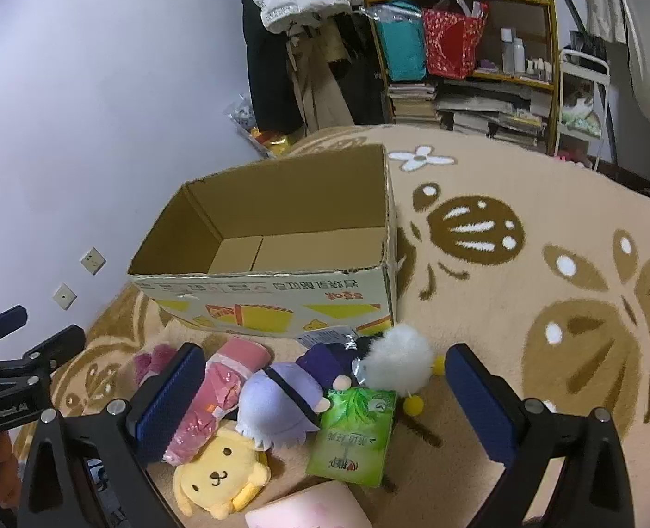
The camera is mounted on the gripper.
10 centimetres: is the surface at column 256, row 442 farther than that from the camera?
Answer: yes
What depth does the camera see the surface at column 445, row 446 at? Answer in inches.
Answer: around 6.7 inches
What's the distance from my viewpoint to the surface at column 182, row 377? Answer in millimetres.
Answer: around 83 millimetres
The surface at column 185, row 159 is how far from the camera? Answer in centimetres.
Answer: around 105.1 centimetres
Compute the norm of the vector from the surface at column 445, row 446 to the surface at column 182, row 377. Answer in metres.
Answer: around 0.193 metres
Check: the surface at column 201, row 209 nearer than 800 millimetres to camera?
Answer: yes
